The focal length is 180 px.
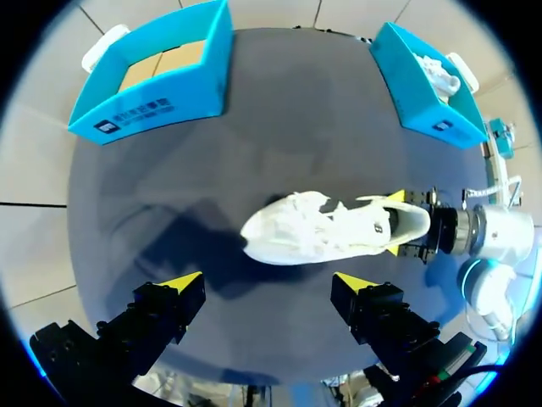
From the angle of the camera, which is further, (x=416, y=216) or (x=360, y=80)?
(x=360, y=80)

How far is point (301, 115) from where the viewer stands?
0.308m

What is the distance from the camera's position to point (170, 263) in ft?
0.979

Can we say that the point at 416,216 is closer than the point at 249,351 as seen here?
Yes

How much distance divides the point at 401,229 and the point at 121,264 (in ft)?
1.903

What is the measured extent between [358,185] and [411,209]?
0.114m

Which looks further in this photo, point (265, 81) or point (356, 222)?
point (265, 81)

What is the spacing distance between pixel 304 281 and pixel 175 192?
11.27 inches

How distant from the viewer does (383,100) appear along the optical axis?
31.1 cm

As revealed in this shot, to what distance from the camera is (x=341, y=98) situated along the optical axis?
0.310m

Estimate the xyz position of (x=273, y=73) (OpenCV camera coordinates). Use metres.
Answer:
(0.010, -0.292, 0.310)

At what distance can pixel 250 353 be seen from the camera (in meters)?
0.295

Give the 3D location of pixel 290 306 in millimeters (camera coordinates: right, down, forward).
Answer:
(39, 185, 299)

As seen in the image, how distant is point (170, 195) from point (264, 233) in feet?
0.653

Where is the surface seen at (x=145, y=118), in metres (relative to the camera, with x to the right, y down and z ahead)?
(-0.244, -0.175, 0.257)

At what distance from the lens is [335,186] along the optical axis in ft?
0.999

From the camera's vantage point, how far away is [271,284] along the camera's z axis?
29.9cm

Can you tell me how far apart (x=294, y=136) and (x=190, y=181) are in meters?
0.207

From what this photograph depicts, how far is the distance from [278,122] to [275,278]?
28.3cm

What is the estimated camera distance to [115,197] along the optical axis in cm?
30.0

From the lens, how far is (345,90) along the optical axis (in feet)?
1.018
